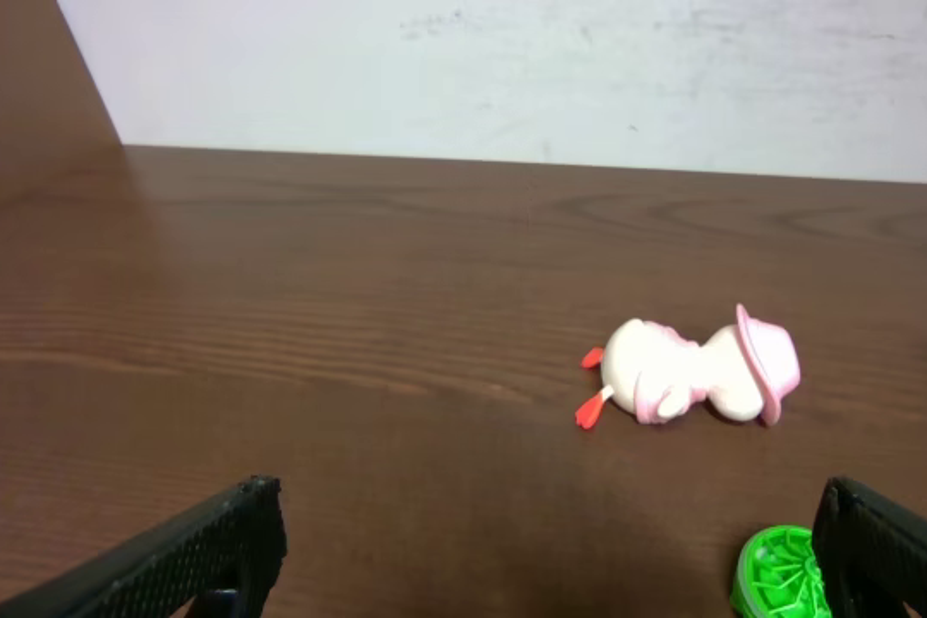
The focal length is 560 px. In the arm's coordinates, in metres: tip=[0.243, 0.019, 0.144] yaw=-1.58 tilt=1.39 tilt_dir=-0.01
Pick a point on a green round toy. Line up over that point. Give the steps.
Green round toy: pixel (780, 582)
Going straight down, the gripper lands: below the picture
Offset right in the picture ≈ 0.098 m
Offset up in the picture ≈ 0.055 m
Picture right, in the arm's axes = (cos(yaw), sin(yaw)) = (cos(-1.58), sin(-1.58)) = (-0.009, -1.000)
Picture up, in the arm's axes = (-sin(yaw), cos(yaw)) = (1.000, -0.009)
Move = offset right · picture right + offset up · picture up = 0.098 · (-0.009, -1.000) + 0.055 · (1.000, -0.009) = (0.054, -0.098) m
New position = tip + move = (0.243, 0.019) + (0.054, -0.098) = (0.297, -0.079) m
Length of the move = √(0.054² + (-0.098)²) = 0.112 m
Lined up before the move (within 0.02 m)? 0.112 ≥ 0.02, so no
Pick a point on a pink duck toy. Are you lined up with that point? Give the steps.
Pink duck toy: pixel (665, 371)
Going straight down, the gripper lands: below the picture
Offset right in the picture ≈ 0.070 m
Offset up in the picture ≈ 0.164 m
Picture right, in the arm's axes = (cos(yaw), sin(yaw)) = (cos(-1.58), sin(-1.58)) = (-0.009, -1.000)
Picture up, in the arm's axes = (-sin(yaw), cos(yaw)) = (1.000, -0.009)
Move = offset right · picture right + offset up · picture up = 0.070 · (-0.009, -1.000) + 0.164 · (1.000, -0.009) = (0.163, -0.071) m
New position = tip + move = (0.243, 0.019) + (0.163, -0.071) = (0.406, -0.052) m
Length of the move = √(0.163² + (-0.071)²) = 0.178 m
Lined up (within 0.02 m)? 0.178 ≥ 0.02, so no
